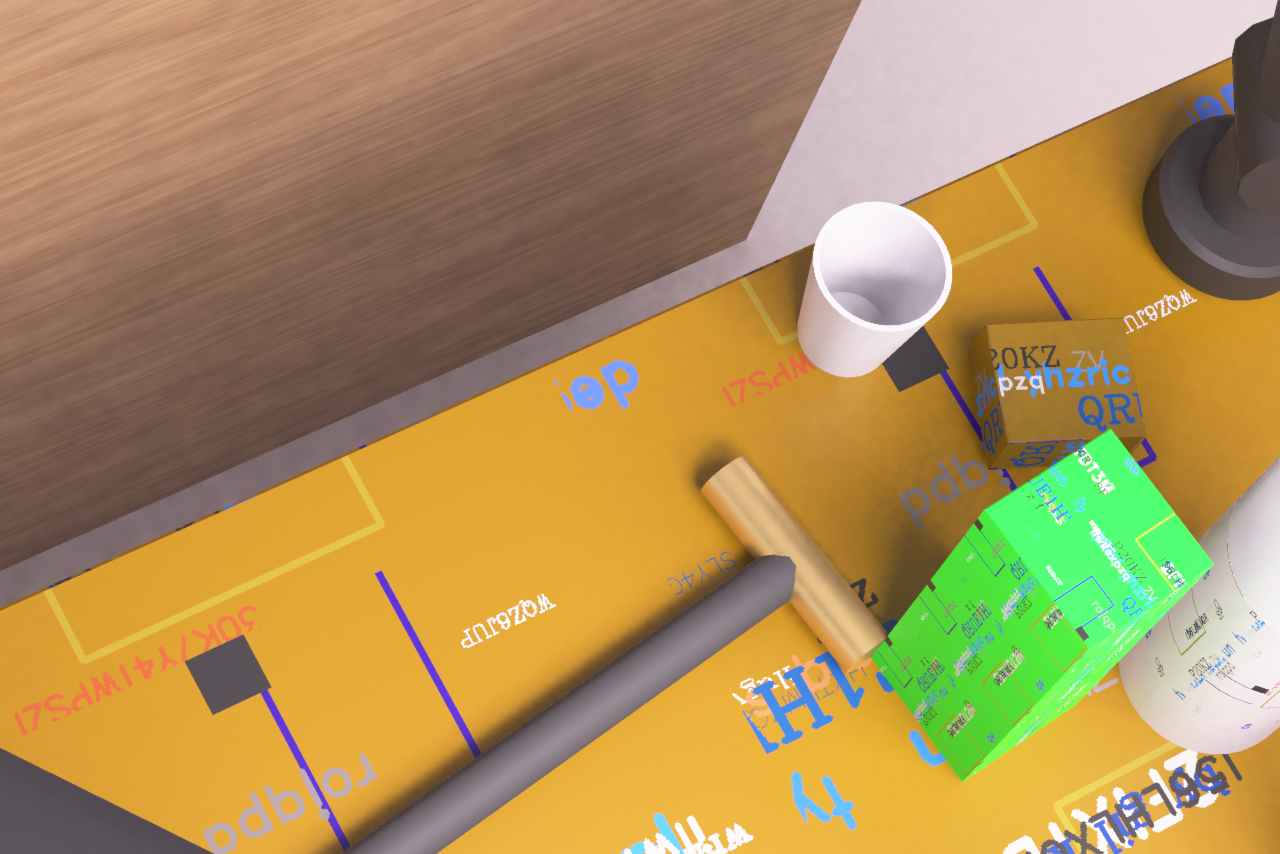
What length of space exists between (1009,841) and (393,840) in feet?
0.95

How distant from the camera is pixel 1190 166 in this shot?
166.2cm

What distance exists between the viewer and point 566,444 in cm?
158.3

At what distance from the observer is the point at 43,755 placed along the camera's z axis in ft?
4.86

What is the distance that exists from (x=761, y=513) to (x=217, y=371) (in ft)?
2.53

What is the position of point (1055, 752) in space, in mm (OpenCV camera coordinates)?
(195, 153, 1568)

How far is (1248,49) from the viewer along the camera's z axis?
158.4 centimetres

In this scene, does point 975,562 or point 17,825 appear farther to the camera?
point 975,562

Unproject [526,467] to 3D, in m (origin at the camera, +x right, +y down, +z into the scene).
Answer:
(-0.054, 0.019, 1.575)

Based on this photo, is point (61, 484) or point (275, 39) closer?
point (275, 39)

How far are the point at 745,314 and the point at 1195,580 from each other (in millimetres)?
308

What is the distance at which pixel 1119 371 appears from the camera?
1.61 m

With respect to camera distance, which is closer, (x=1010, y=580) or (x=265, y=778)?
(x=1010, y=580)

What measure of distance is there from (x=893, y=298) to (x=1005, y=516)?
0.25 metres

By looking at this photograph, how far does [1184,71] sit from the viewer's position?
2.72 meters

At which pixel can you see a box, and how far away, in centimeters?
(1053, 389), 160.1 centimeters

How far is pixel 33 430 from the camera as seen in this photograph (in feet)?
7.11

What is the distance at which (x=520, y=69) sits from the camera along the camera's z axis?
2045 mm
